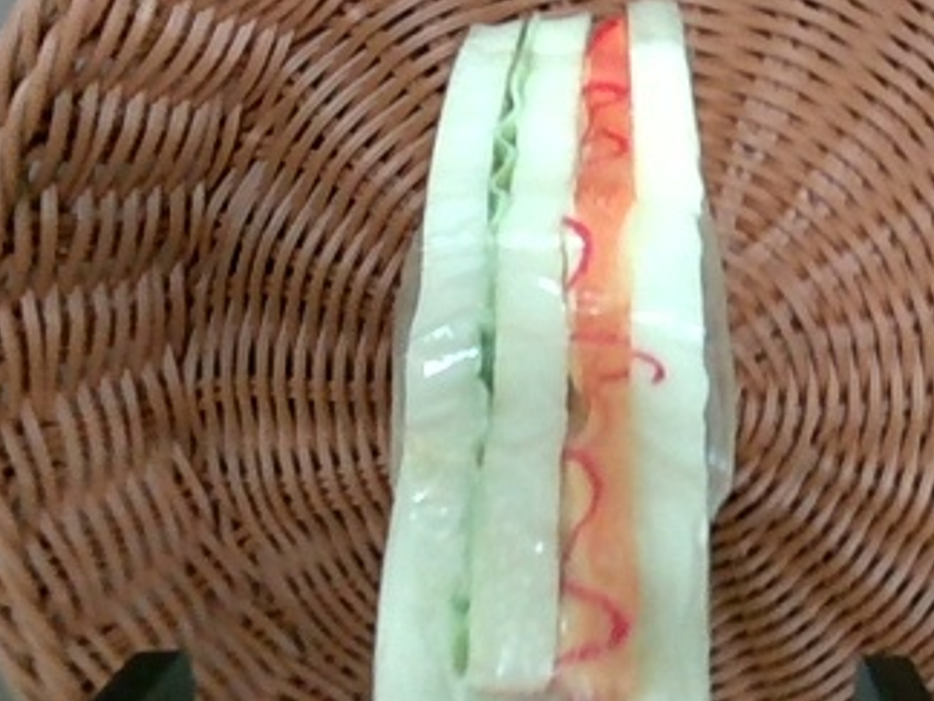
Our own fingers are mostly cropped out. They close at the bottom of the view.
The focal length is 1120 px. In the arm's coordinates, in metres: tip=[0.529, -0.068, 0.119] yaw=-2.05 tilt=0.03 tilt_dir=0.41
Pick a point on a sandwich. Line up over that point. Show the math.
Sandwich: pixel (549, 471)
Going straight down, the gripper lands at: (533, 673)
Offset right in the picture ≈ 0.002 m
Offset up in the picture ≈ 0.028 m
Picture right, in the arm's axes = (cos(yaw), sin(yaw)) = (cos(-2.05), sin(-2.05)) = (-0.461, -0.887)
Picture up, in the arm's axes = (-sin(yaw), cos(yaw)) = (0.887, -0.461)
Move = offset right × picture right + offset up × picture up = 0.002 × (-0.461, -0.887) + 0.028 × (0.887, -0.461) = (0.024, -0.015) m
Target = tip + move = (0.529, -0.068) + (0.024, -0.015) = (0.553, -0.083) m
Length of the move = √(0.024² + (-0.015)²) = 0.028 m
Lined up before the move (within 0.02 m)? 0.028 ≥ 0.02, so no
